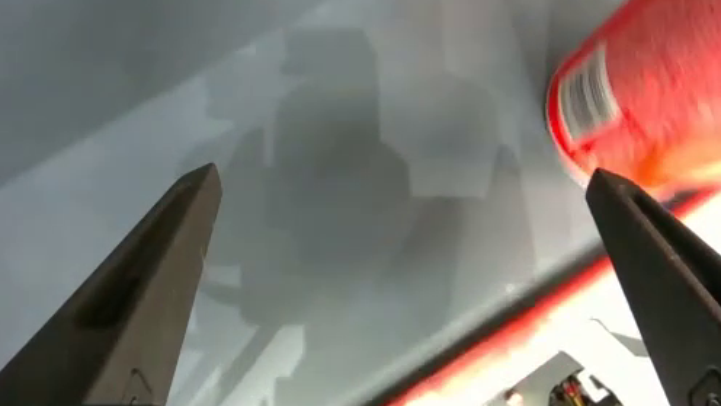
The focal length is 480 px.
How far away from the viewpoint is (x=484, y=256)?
180 mm

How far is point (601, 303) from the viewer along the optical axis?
18.7 centimetres

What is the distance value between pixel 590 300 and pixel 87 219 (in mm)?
197

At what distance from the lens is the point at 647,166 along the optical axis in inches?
5.26

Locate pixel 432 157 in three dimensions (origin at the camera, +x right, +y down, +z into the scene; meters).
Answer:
(0.028, -0.018, 0.187)

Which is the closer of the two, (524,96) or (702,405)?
(702,405)

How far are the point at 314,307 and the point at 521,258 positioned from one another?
8.0 cm

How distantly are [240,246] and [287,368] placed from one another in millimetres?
48

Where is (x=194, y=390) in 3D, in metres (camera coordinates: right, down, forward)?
(-0.060, 0.068, 0.173)

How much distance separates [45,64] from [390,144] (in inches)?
5.64

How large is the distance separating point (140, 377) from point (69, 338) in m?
0.014

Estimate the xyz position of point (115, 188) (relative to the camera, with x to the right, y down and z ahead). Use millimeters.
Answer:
(-95, -6, 187)

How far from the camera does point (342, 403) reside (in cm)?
17.1

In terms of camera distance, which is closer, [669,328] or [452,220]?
[669,328]

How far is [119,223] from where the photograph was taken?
7.26 inches

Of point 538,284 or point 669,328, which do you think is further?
point 538,284

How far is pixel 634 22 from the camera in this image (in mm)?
120

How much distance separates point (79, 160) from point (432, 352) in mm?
155

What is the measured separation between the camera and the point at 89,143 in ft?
0.622

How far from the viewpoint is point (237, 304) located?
17.8cm

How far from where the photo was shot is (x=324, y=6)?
0.198m
